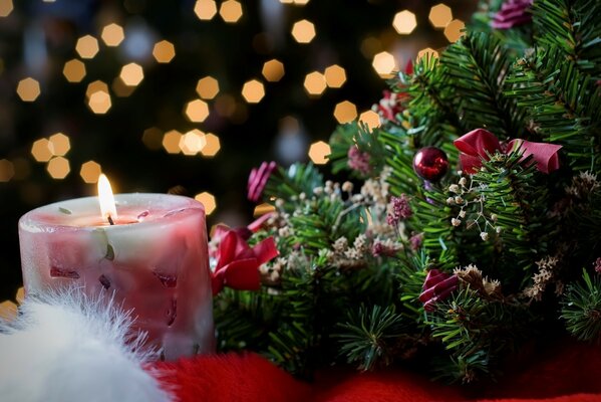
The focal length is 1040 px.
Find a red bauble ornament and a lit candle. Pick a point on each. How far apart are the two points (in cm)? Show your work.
Red bauble ornament: at (430, 163), depth: about 42.8 cm
Lit candle: at (127, 261), depth: about 40.7 cm
Difference in the image plane: about 12.8 cm
Depth difference = 42.8 - 40.7 = 2.1 cm
Straight-line distance = sqrt(difference in the image plane^2 + depth difference^2) = sqrt(12.8^2 + 2.1^2) = 13.0 cm
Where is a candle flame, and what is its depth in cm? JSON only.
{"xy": [106, 199], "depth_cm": 43.5}
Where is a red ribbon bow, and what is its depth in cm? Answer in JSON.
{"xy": [492, 144], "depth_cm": 41.5}
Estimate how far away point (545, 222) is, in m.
0.422
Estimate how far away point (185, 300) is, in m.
0.422
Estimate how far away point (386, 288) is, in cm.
46.6
